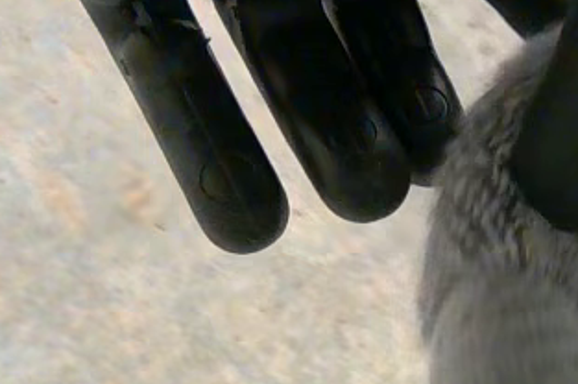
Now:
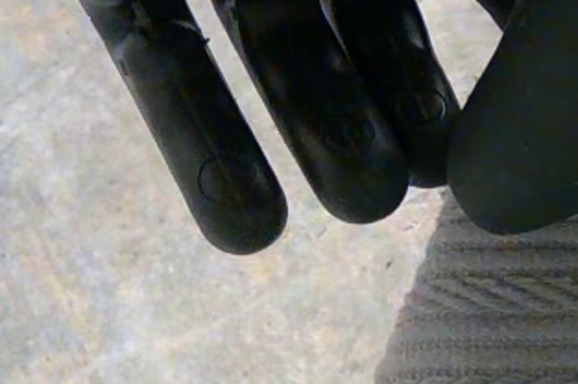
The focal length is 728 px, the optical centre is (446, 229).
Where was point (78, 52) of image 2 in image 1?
[38, 305]
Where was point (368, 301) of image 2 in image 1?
out of view
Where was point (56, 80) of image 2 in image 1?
[19, 335]
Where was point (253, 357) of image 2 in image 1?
out of view
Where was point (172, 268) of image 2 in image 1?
out of view
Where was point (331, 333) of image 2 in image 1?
out of view
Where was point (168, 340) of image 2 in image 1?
out of view
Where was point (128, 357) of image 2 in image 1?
out of view
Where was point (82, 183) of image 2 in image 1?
out of view
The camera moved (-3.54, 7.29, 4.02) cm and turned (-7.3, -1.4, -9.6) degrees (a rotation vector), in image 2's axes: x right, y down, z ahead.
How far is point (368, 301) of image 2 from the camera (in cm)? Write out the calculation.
Same point in image 1: out of view, so can't triangulate
Estimated depth ≈ 64.9 cm
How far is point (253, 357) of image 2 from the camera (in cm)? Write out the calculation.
Same point in image 1: out of view, so can't triangulate
Estimated depth ≈ 63.4 cm
